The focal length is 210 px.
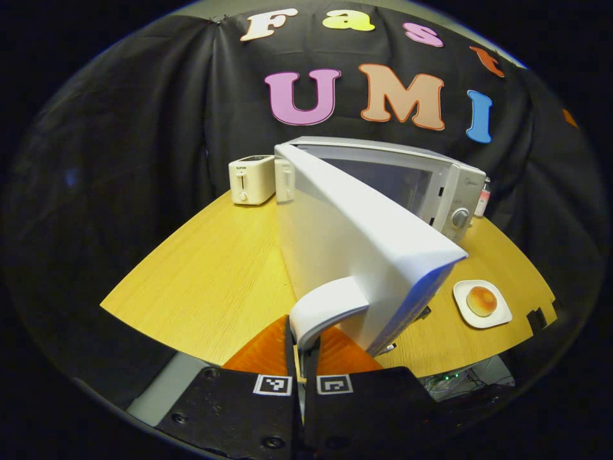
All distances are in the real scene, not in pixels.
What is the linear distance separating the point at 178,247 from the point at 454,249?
0.53m

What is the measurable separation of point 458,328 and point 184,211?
1.00 metres

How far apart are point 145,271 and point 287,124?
754mm

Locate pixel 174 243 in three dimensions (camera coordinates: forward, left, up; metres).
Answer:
(0.444, 0.339, -0.038)

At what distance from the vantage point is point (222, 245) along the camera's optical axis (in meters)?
0.45

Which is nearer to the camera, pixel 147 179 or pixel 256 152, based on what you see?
pixel 147 179

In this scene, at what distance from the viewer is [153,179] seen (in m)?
0.56

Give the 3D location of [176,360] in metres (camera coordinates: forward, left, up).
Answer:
(0.657, 0.646, -0.736)

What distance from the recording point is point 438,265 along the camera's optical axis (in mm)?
69

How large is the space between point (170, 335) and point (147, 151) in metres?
0.66

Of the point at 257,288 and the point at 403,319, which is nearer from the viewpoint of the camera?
the point at 403,319

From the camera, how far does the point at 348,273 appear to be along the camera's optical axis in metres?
0.12

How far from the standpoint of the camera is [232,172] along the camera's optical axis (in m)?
0.59

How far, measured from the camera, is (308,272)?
0.692ft

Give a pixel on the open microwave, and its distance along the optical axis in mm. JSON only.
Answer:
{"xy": [398, 184], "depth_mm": 409}

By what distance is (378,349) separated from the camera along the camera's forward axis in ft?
0.35

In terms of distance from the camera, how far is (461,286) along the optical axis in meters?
0.32

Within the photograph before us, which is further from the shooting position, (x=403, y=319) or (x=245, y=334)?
(x=245, y=334)
